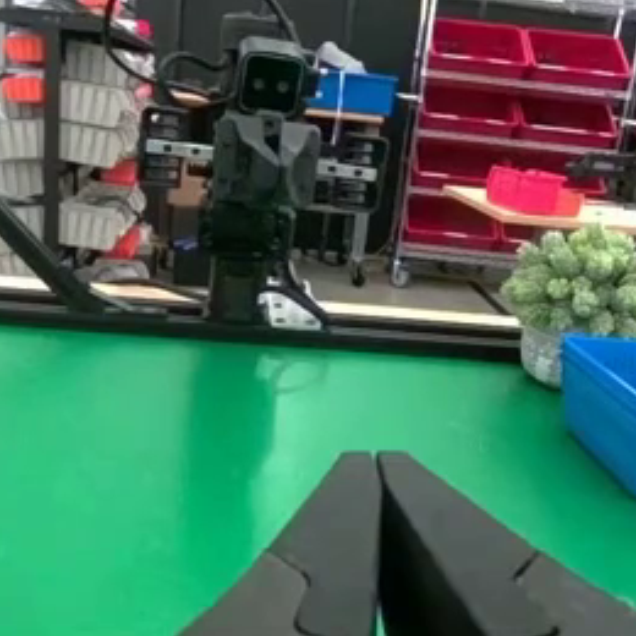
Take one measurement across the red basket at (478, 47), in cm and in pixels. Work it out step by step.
True size ≈ 53.6 cm
Edge pixels: (433, 41), (528, 54)
Apparent size = √((528 − 433)² + (54 − 41)²) = 96 px
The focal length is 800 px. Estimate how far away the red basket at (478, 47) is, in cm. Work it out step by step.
Distance from the camera = focal length × true size ÷ apparent size = 800 × 53.6 ÷ 96 = 446.7 cm
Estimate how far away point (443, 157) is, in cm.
459.5
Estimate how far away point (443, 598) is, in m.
0.072
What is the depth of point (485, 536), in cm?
7.8
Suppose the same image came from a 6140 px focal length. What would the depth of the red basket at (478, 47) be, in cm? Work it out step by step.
Distance from the camera = focal length × true size ÷ apparent size = 6140 × 53.6 ÷ 96 = 3428.2 cm
